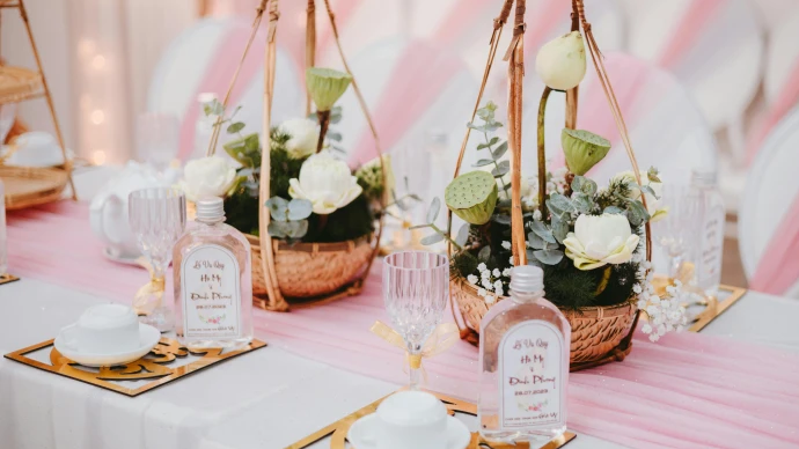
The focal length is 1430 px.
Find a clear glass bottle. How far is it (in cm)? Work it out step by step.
Location: (522, 363)
Edge pixels: (520, 438), (529, 266)
Span in the image = √((529 - 520)² + (438 - 266)²) = 172 px
Real span ≈ 14.9 cm
Depth = focal length · real span / span in the image = 1430 · 14.9 / 172 = 123.9 cm
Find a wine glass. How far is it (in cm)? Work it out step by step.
Location: (156, 245)
Edge pixels: (153, 325), (158, 188)
Span in the image = √((158 - 153)² + (325 - 188)²) = 137 px
Real span ≈ 14.4 cm
Depth = focal length · real span / span in the image = 1430 · 14.4 / 137 = 150.3 cm
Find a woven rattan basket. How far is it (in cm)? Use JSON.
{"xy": [589, 321], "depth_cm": 136.5}
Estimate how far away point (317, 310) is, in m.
1.569
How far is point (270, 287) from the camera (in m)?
1.532
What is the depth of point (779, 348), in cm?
148.8
